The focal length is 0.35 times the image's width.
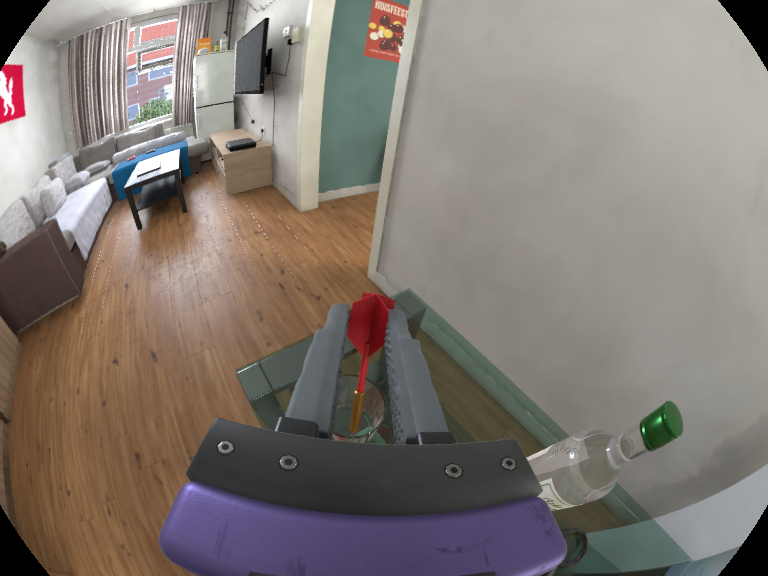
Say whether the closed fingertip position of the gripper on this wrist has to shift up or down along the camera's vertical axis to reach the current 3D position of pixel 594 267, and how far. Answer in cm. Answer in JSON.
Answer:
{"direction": "up", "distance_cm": 8.0}

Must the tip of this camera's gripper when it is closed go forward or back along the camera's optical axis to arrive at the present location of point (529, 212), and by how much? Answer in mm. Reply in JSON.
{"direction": "forward", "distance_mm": 565}

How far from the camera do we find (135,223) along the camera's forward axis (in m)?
1.628

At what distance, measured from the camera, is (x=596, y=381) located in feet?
2.245

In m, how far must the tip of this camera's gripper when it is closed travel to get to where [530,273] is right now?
0.817

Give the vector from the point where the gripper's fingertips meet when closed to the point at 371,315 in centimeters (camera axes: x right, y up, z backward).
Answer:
(0.3, 0.2, 0.3)

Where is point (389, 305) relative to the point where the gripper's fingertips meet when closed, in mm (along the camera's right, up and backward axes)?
(14, 8, -2)

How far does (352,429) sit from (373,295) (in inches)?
4.51

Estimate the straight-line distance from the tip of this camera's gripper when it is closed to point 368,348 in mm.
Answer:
20

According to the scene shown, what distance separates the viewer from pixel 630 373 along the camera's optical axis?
1.868ft

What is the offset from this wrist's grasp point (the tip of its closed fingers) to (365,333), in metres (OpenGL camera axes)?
(-0.001, -0.010, 0.001)

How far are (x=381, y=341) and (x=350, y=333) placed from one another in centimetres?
2.0

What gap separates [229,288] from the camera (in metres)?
1.384

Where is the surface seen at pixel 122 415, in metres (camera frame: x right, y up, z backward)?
(-1.203, -0.587, -0.690)

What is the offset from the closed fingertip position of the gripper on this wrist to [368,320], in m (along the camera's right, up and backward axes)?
(0.001, -0.001, 0.003)

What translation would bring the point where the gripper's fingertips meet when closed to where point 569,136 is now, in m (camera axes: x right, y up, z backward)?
(0.529, 0.442, -0.363)

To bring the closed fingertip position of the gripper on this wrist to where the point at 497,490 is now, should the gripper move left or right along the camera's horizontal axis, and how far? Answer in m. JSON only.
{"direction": "right", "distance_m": 0.036}

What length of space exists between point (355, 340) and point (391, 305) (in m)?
0.032

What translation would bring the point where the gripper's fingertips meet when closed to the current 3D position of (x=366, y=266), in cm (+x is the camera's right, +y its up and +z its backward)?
(-10.2, 15.7, -153.6)

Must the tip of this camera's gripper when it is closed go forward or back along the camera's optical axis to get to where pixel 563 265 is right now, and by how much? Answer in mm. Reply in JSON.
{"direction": "forward", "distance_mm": 530}
